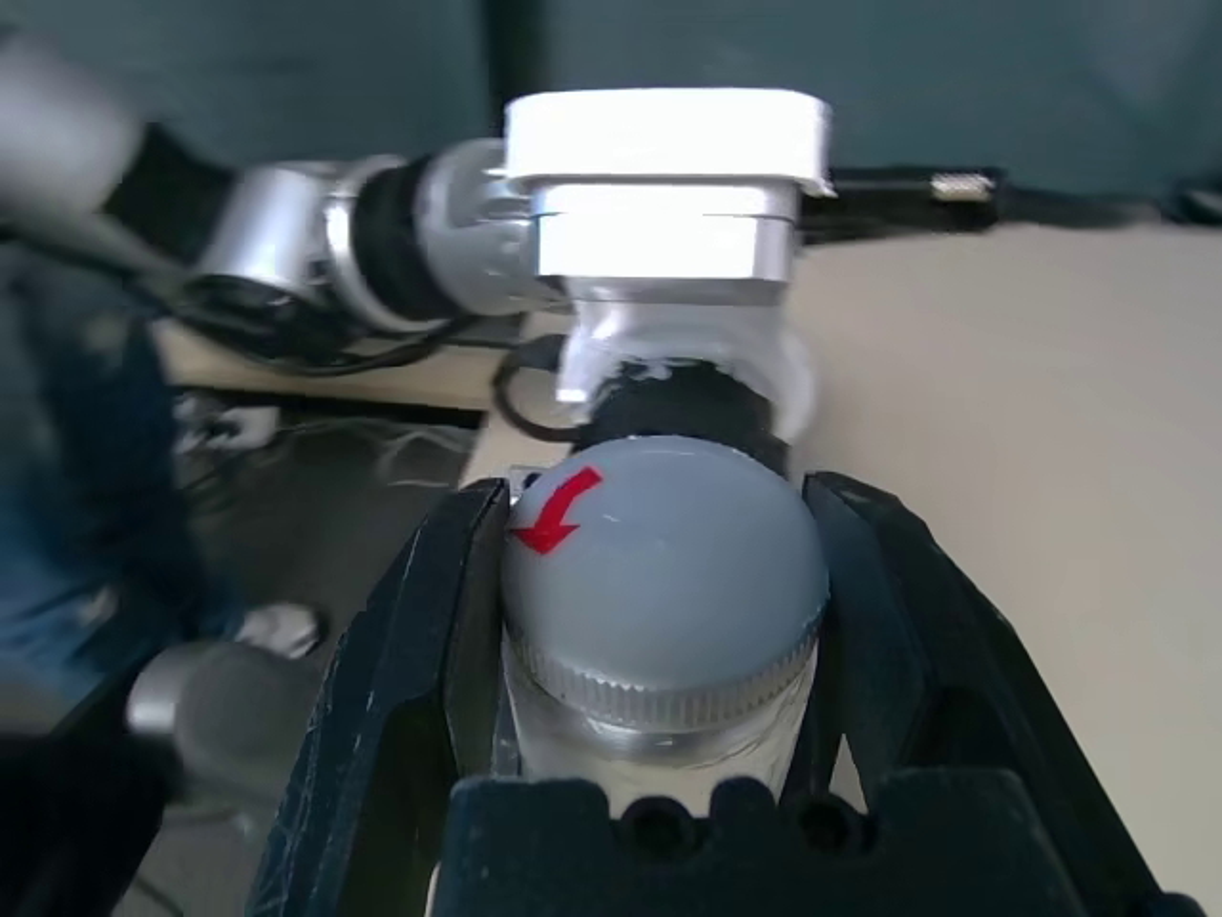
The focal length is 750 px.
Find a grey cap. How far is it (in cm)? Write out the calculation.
Location: (663, 572)
Endpoints: (503, 583), (827, 583)
Apparent span = 827 - 503 = 324 px
Actual span: about 5.1 cm
Distance = focal length * actual span / apparent span = 750 * 5.1 / 324 = 11.8 cm
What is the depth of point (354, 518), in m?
1.210
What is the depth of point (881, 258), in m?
0.606
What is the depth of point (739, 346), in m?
0.199
